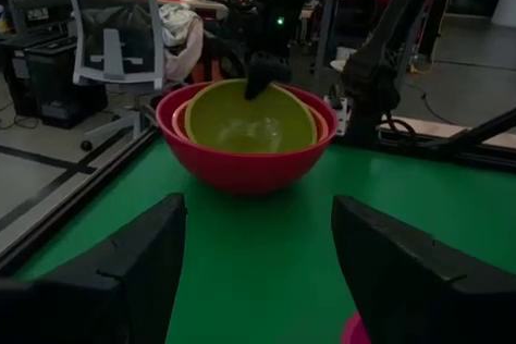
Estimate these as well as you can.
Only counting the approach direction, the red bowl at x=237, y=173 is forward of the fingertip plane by 0.307 m.
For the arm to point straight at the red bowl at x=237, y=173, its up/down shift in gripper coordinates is 0.120 m down.
